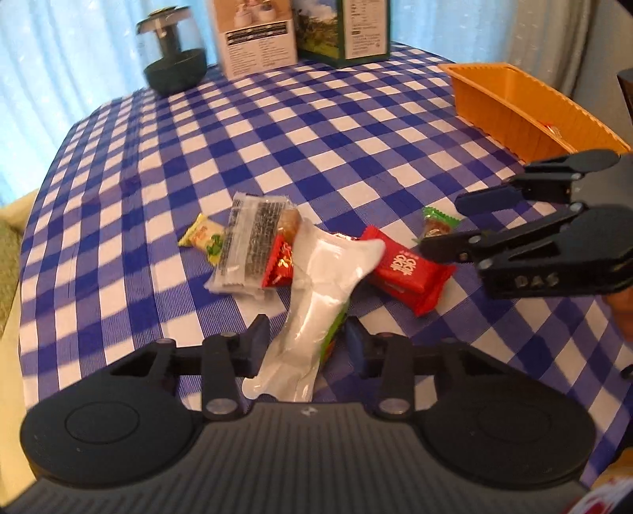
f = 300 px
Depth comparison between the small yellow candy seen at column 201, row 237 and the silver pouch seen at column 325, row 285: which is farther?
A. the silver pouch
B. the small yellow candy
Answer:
B.
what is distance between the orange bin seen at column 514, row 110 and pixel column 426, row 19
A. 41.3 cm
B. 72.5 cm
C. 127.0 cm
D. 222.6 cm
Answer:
B.
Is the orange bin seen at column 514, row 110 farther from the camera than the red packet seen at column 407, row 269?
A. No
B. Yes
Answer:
B.
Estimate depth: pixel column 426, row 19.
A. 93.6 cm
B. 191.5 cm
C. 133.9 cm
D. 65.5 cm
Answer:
D.
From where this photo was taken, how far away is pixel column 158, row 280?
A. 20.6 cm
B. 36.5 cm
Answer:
A.
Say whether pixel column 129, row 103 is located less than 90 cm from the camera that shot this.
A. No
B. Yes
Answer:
B.
